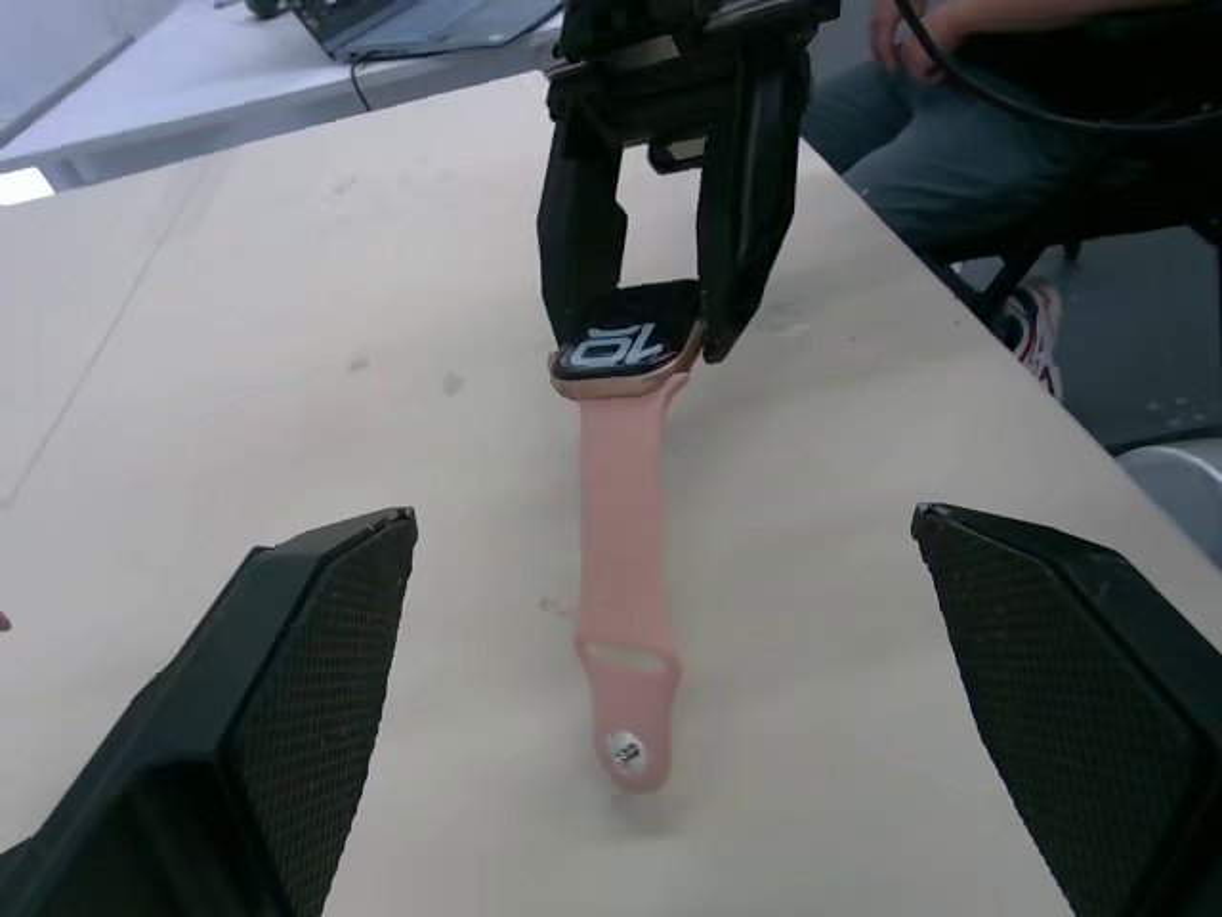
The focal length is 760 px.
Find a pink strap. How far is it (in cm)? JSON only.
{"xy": [625, 640], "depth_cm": 16.0}
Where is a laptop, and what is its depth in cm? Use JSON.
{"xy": [354, 29], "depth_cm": 85.1}
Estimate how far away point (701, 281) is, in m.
0.168
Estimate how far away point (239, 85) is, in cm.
85.0
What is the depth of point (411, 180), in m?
0.481
